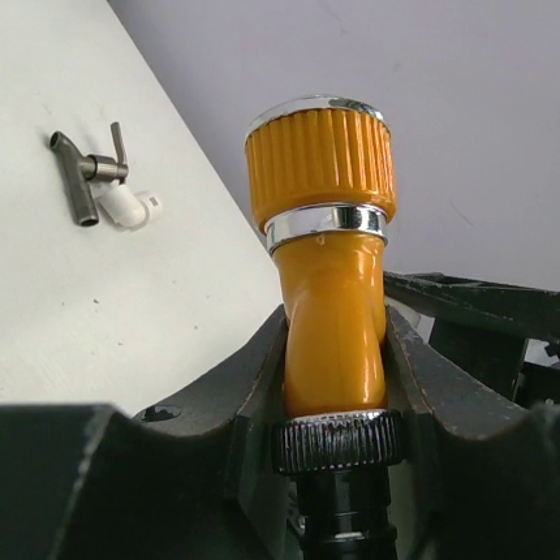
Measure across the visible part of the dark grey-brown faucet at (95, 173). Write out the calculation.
True span ≈ 7.1 cm
Edge pixels: (65, 180), (128, 166)
Span in pixels = √((128 - 65)² + (180 - 166)²) = 65 px
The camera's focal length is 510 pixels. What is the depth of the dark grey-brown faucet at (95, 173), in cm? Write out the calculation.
Distance from the camera = focal length × true span / span in pixels = 510 × 7.1 / 65 = 55.7 cm
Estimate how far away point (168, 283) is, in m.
0.596
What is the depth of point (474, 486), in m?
0.052
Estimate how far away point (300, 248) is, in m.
0.122
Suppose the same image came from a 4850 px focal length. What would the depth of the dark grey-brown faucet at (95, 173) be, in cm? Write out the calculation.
Distance from the camera = focal length × true span / span in pixels = 4850 × 7.1 / 65 = 529.8 cm
